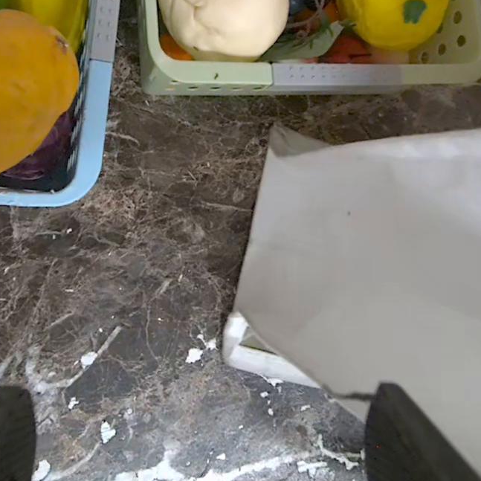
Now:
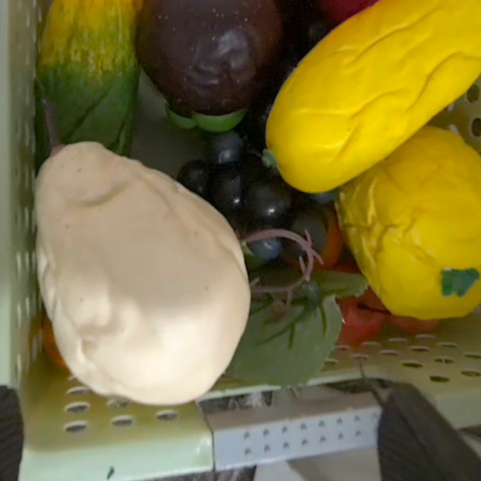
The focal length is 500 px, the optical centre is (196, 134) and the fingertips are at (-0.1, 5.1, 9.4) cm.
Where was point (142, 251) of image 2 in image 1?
out of view
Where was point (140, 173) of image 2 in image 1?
out of view
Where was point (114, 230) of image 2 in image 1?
out of view
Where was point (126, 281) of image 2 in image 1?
out of view
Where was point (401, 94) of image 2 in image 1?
out of view
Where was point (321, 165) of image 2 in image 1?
out of view
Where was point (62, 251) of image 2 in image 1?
out of view
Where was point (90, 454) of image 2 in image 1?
[204, 64]
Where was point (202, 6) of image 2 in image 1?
out of view
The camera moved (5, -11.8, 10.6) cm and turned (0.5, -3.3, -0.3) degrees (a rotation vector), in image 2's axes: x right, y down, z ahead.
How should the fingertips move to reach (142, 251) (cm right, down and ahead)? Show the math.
In image 1: out of view, so can't triangulate
Depth ~ 15.1 cm
Right of the camera ~ -1.6 cm
Down from the camera ~ 3.3 cm
Offset = (right, down, depth) - fingertips = (-1.6, 3.3, 15.1) - (-0.1, 5.1, 9.4) = (-1.5, -1.8, 5.7) cm
Is that point where the fingertips would close? no
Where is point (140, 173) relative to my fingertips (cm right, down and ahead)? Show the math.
In image 1: out of view, so can't triangulate
Depth ~ 16.4 cm
Right of the camera = (x - centre x) * depth / focal length = (140 - 196) * 16.4 / 500 = -1.8 cm
Down from the camera = (y - centre y) * depth / focal length = (173 - 134) * 16.4 / 500 = 1.3 cm
Offset = (right, down, depth) - fingertips = (-1.8, 1.3, 16.4) - (-0.1, 5.1, 9.4) = (-1.7, -3.8, 7.0) cm
Is that point where the fingertips would close? no
